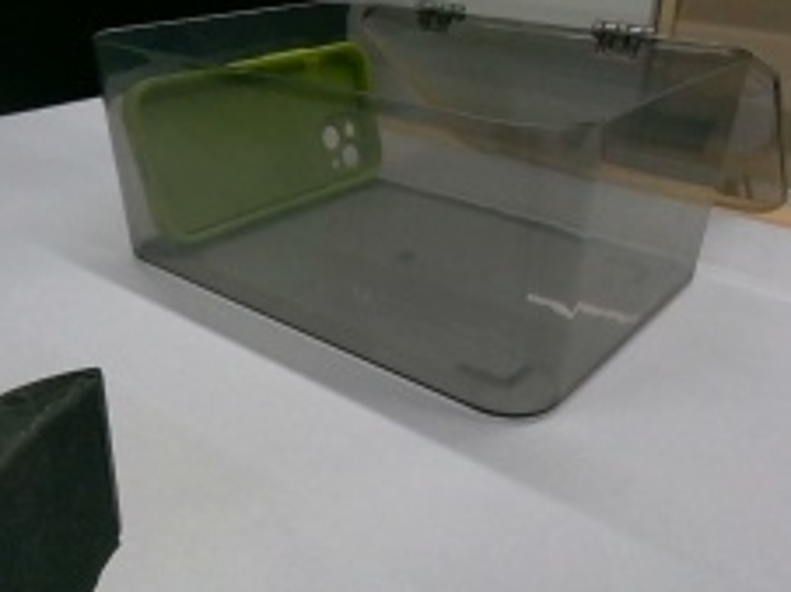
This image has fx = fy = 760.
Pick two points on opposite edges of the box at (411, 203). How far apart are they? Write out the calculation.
True span ≈ 25.5 cm
Endpoints: (116, 170), (700, 236)
Span in the image = √((700 - 116)² + (236 - 170)²) = 588 px
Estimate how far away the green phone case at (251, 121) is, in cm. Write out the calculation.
True span ≈ 5.4 cm
Endpoints: (240, 63), (270, 215)
Span in the image = √((270 - 240)² + (215 - 63)²) = 155 px
Depth = focal length × true span / span in the image = 760 × 5.4 / 155 = 26.5 cm
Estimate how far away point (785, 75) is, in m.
1.297
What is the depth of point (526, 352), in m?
0.243
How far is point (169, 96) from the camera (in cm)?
29.4
